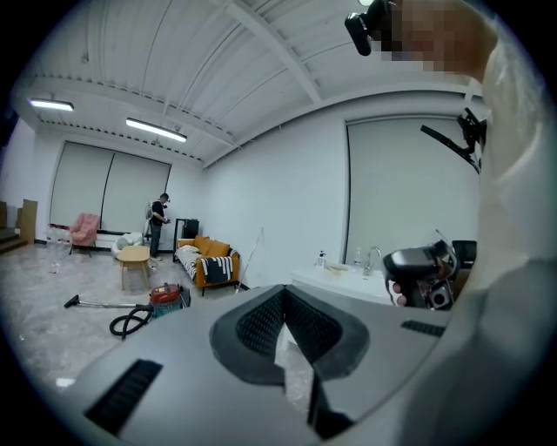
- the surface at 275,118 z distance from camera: 1.8 m
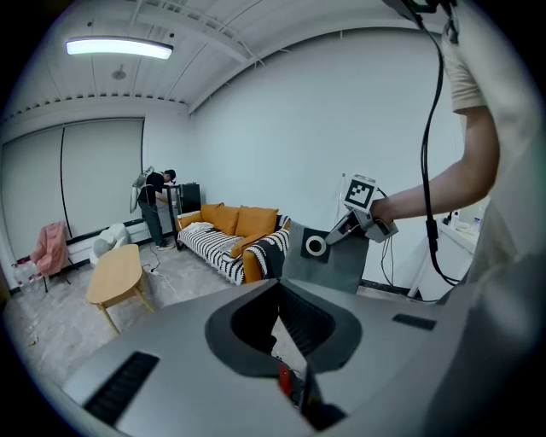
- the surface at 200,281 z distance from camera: 1.2 m
